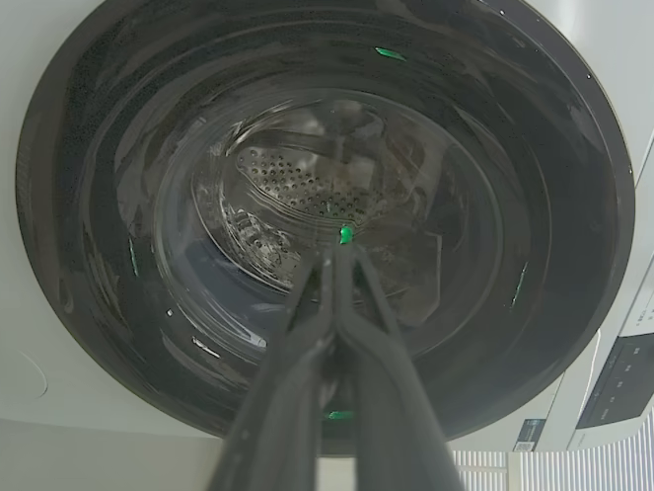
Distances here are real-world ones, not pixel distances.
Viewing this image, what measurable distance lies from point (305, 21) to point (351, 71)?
1.83 inches

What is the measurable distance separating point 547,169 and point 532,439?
389mm

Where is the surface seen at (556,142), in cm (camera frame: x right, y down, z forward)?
(16.2, -7.2, 33.3)

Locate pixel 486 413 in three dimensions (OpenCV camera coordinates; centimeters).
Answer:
(16.0, 16.8, 48.2)

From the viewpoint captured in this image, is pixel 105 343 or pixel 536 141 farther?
pixel 105 343

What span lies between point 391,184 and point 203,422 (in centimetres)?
31.8

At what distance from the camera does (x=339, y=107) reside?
36.8cm

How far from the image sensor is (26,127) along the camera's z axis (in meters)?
0.381

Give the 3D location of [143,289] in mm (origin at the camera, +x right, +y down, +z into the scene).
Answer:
(-172, 42, 464)

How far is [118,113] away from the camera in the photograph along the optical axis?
360mm

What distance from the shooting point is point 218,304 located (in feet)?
1.658

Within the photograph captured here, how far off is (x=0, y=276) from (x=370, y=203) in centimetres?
37.8

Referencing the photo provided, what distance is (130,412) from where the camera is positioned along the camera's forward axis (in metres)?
0.589

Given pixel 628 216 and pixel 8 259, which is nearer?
pixel 628 216

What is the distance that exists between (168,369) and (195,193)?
0.614 feet

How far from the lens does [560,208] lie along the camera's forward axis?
0.367 meters

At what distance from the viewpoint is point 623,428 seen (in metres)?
0.608

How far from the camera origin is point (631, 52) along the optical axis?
1.062 ft

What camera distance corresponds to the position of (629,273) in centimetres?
45.8

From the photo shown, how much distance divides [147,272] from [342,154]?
21.2 centimetres

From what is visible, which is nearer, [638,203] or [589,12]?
[589,12]
